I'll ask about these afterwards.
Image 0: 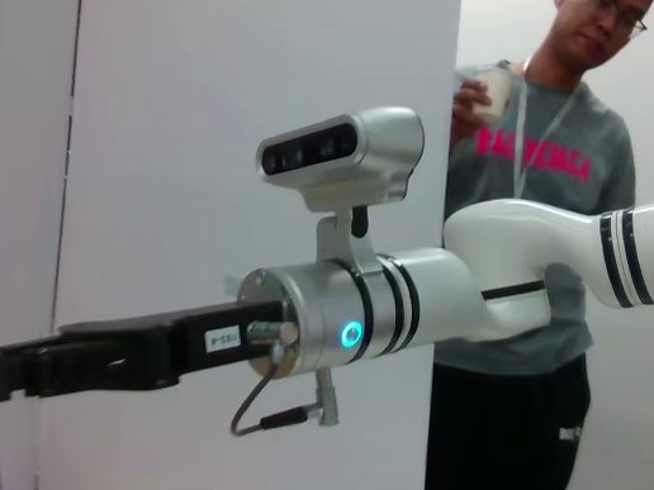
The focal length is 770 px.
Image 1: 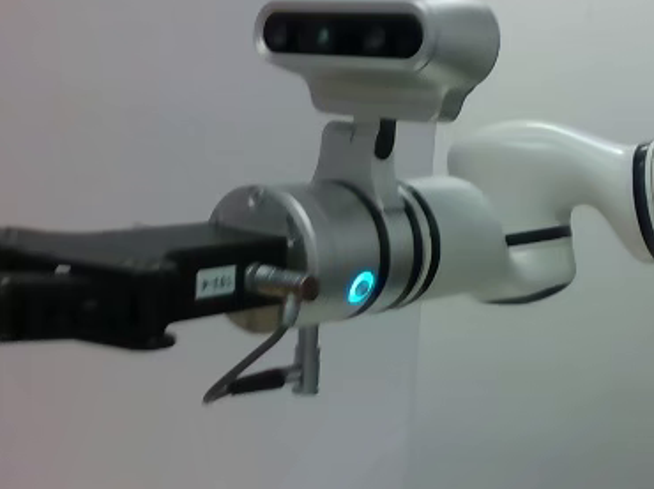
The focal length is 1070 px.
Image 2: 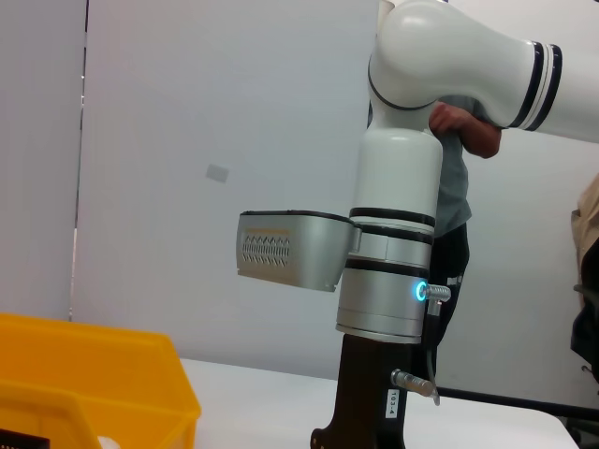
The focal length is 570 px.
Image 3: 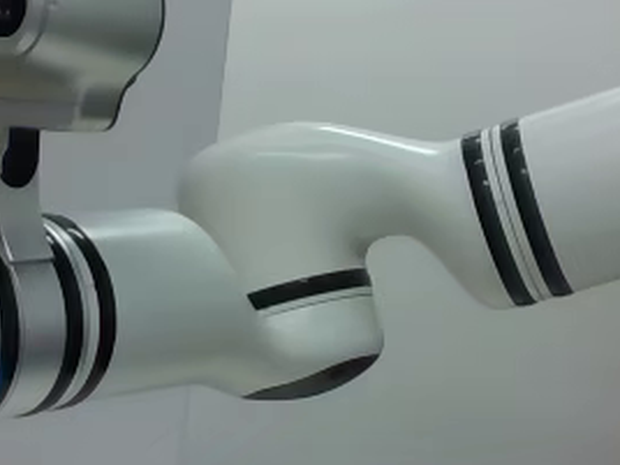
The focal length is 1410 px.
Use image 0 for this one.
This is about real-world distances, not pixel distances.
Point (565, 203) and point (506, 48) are 1.2 m apart.
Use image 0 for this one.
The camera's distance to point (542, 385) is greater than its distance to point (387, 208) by 0.6 m.
